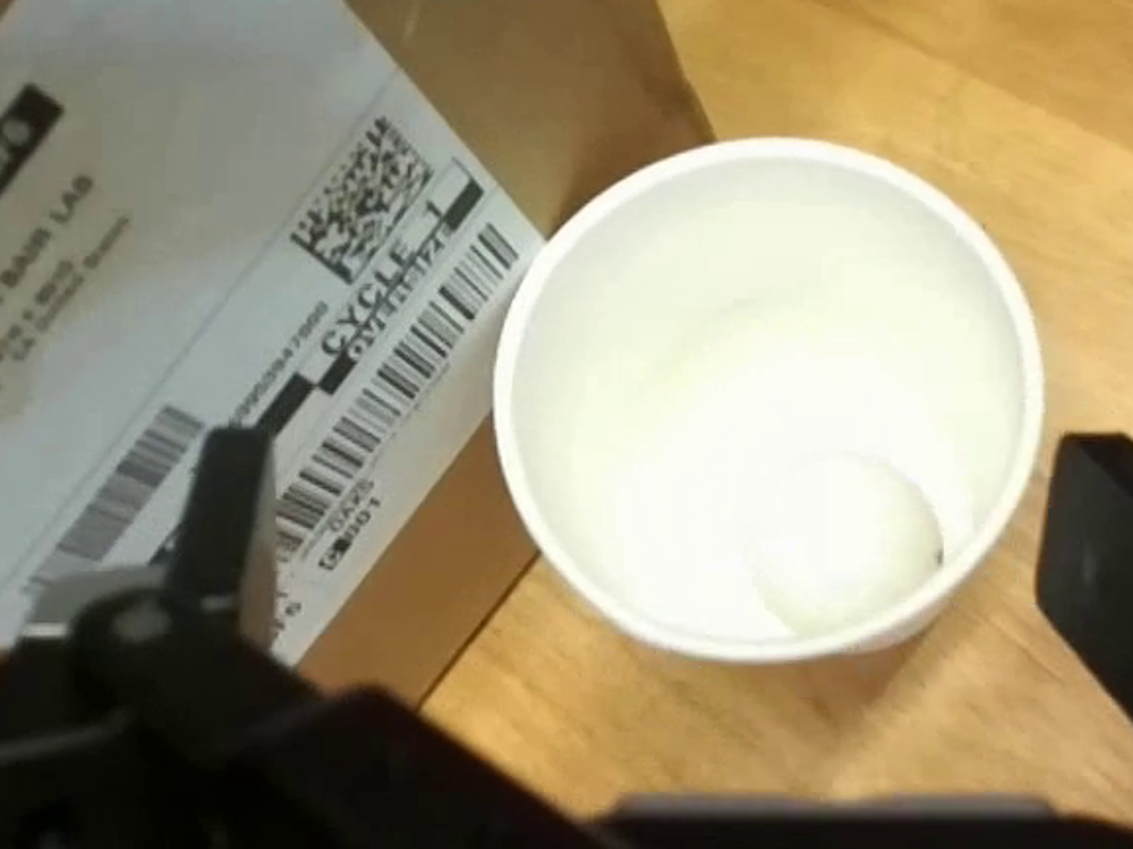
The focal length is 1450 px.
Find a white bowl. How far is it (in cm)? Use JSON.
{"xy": [848, 544], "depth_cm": 23.2}
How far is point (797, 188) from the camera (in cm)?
25.3
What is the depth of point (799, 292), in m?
0.261
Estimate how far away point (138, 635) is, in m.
0.112
